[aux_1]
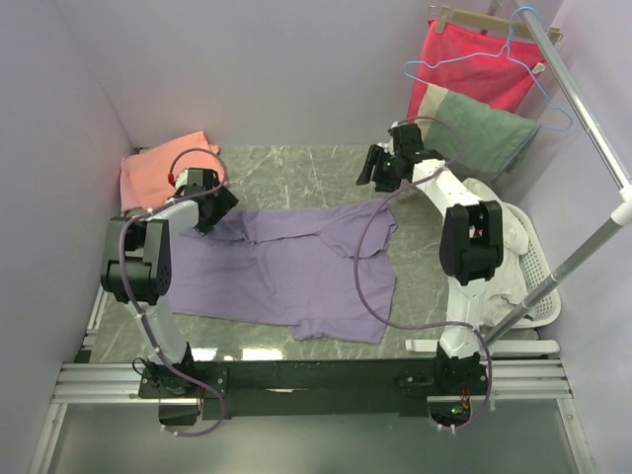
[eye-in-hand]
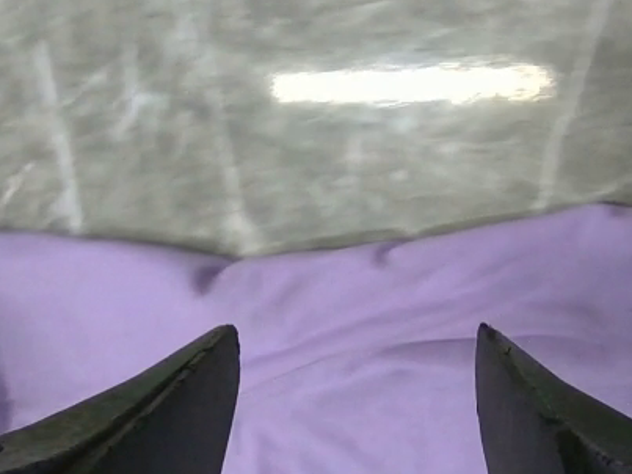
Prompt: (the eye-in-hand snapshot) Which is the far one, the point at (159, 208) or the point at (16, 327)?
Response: The point at (16, 327)

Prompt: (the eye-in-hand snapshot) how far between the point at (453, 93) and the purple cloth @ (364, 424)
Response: Around 147 mm

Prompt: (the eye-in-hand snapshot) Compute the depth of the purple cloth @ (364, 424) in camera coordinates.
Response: Around 271 mm

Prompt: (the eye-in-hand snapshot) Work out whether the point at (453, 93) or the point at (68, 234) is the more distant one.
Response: The point at (68, 234)

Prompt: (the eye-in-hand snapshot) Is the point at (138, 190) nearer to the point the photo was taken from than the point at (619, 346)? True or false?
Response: False

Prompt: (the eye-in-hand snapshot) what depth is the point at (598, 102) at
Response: Around 191 mm

